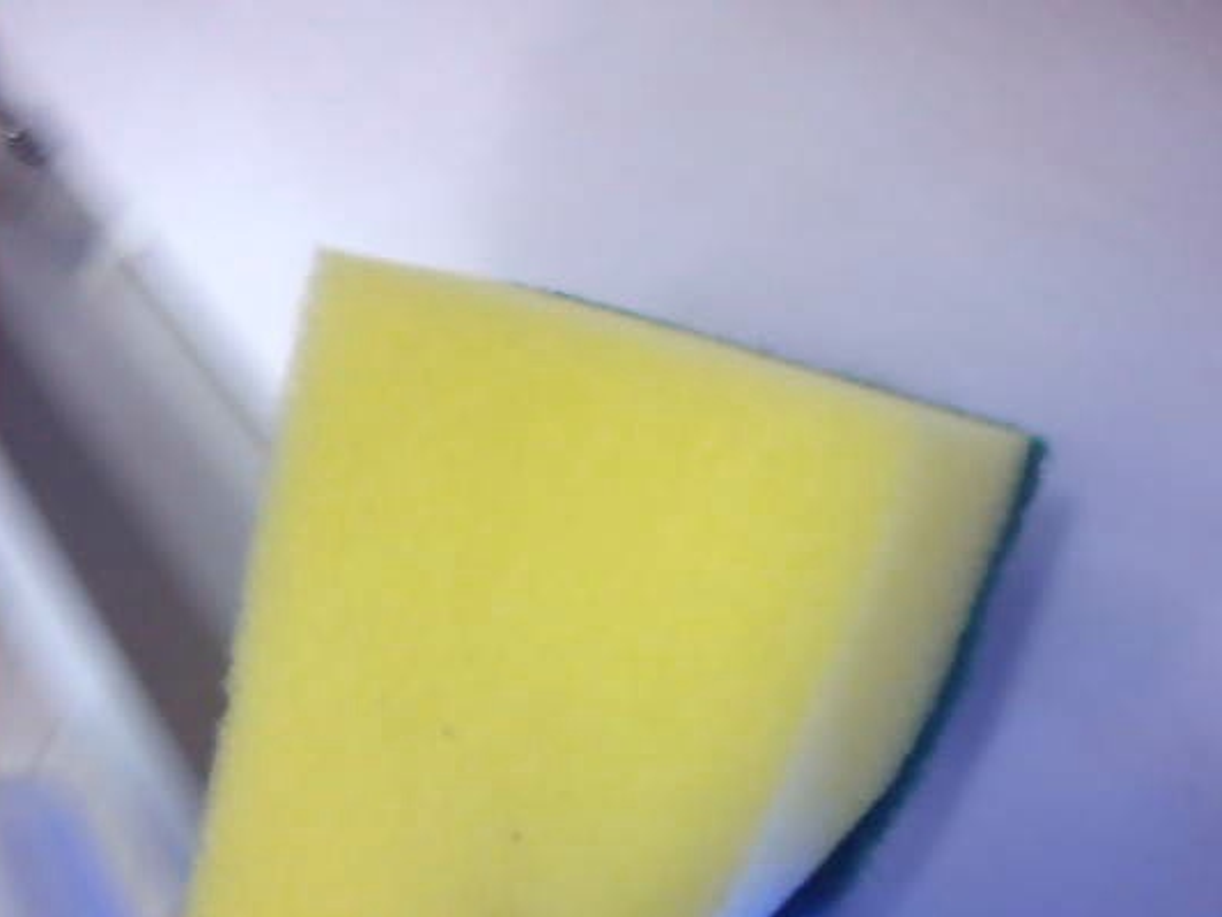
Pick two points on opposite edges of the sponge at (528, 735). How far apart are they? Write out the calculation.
Actual size ≈ 7.2 cm
Edge pixels: (235, 673), (891, 812)
Size in the image = √((891 − 235)² + (812 − 673)²) = 671 px
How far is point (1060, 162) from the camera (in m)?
0.110
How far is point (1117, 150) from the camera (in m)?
0.108
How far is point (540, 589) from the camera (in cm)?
9.3
